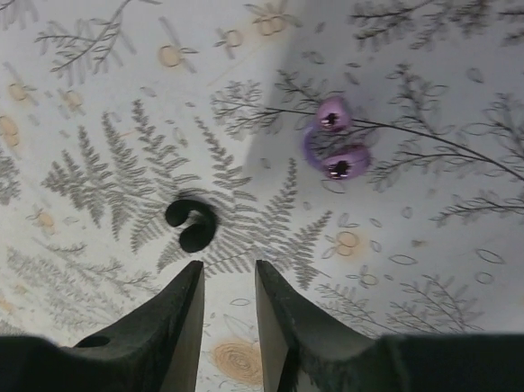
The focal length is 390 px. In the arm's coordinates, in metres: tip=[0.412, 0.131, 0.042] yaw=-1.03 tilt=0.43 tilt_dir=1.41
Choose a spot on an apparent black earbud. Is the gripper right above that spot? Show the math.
Apparent black earbud: pixel (206, 227)
Going straight down, the gripper lands at: (257, 213)
Offset right in the image ≈ -0.024 m
Offset up in the image ≈ -0.009 m
Image right, in the arm's axes = (cos(yaw), sin(yaw)) = (cos(-1.03), sin(-1.03)) = (0.515, -0.857)
Image up, in the arm's axes = (-sin(yaw), cos(yaw)) = (0.857, 0.515)
Move = offset right × image right + offset up × image up = -0.024 × (0.515, -0.857) + (-0.009) × (0.857, 0.515) = (-0.020, 0.016) m
Goal = tip + move = (0.412, 0.131) + (-0.020, 0.016) = (0.392, 0.147) m
Distance to move = √((-0.020)² + 0.016²) = 0.026 m
Lined up (within 0.02 m)? 0.026 ≥ 0.02, so no
